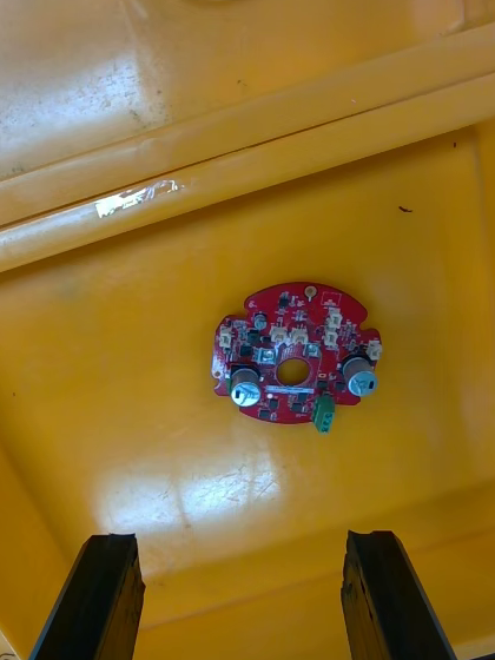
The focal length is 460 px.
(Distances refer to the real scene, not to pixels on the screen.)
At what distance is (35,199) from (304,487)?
0.749ft

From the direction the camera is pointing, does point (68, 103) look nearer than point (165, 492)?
Yes

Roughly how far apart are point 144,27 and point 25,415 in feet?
0.696

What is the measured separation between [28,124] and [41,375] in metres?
0.131

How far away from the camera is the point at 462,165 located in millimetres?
237

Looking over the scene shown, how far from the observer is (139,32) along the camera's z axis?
0.208 meters

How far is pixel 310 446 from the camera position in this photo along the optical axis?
0.944ft

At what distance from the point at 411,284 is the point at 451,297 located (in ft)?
0.084

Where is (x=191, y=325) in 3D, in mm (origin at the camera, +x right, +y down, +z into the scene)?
(-31, -2, 255)

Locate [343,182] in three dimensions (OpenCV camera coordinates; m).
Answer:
(0.049, -0.075, 0.235)

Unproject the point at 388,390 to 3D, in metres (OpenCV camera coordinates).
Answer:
(0.084, 0.036, 0.278)

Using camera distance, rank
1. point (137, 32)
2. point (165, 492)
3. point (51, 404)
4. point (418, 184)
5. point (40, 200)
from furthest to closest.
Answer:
point (165, 492) > point (51, 404) > point (418, 184) > point (137, 32) > point (40, 200)

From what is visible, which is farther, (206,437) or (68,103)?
(206,437)

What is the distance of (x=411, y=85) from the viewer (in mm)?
162

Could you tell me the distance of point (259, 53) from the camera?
214 millimetres

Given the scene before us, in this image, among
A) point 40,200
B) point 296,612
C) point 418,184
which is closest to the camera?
point 40,200

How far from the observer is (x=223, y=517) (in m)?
0.302

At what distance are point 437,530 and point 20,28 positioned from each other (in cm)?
37.8

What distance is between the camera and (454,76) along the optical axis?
16.2 centimetres

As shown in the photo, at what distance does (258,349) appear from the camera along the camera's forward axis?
25.0cm

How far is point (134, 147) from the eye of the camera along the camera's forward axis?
164 mm

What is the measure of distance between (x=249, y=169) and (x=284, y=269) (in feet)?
0.282

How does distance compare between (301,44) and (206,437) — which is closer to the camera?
(301,44)
